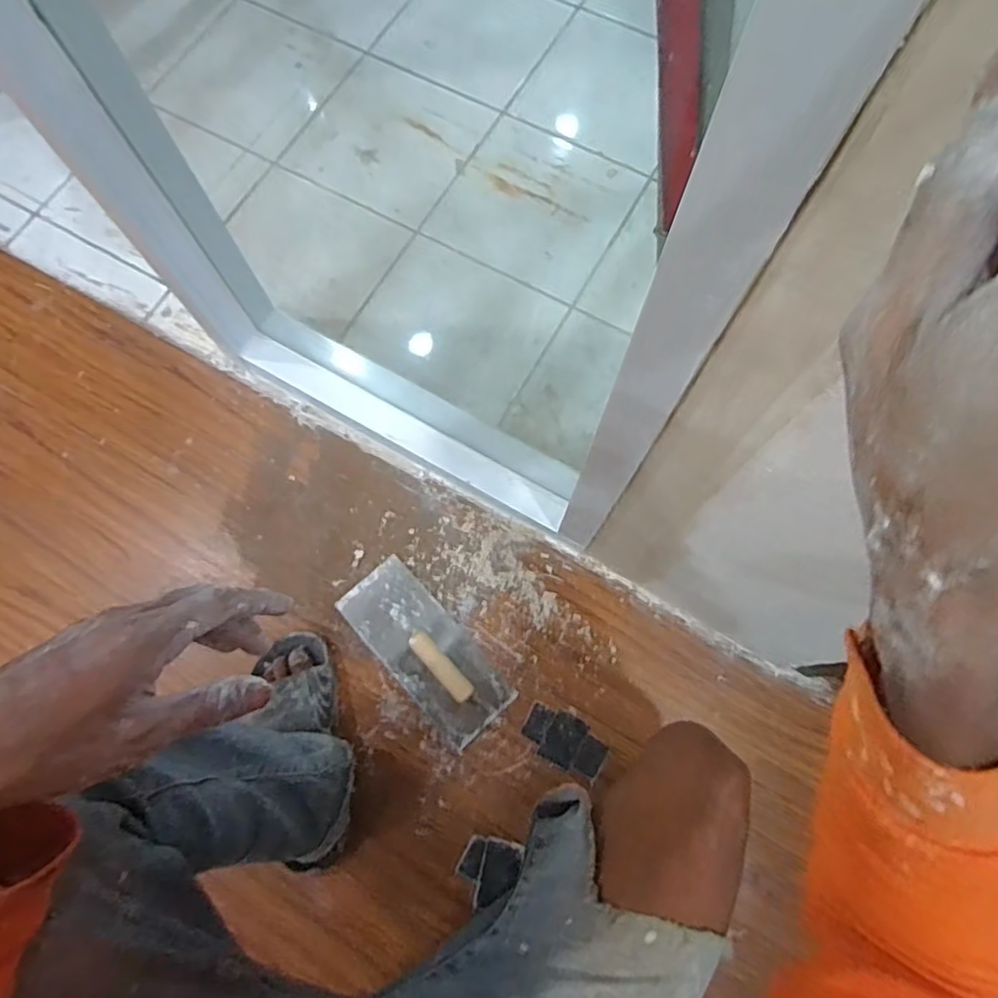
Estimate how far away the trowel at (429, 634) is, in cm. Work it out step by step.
Edge pixels: (365, 576), (489, 724)
True span ≈ 26.4 cm
Apparent span = √((489 − 365)² + (724 − 576)²) = 193 px
Focal length ≈ 630 px
Distance from the camera = focal length × true span / apparent span = 630 × 26.4 / 193 = 86.2 cm
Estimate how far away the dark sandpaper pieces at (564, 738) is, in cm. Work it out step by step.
Edge pixels: (526, 720), (605, 761)
True span ≈ 12.2 cm
Apparent span = √((605 − 526)² + (761 − 720)²) = 89 px
Distance from the camera = focal length × true span / apparent span = 630 × 12.2 / 89 = 86.4 cm
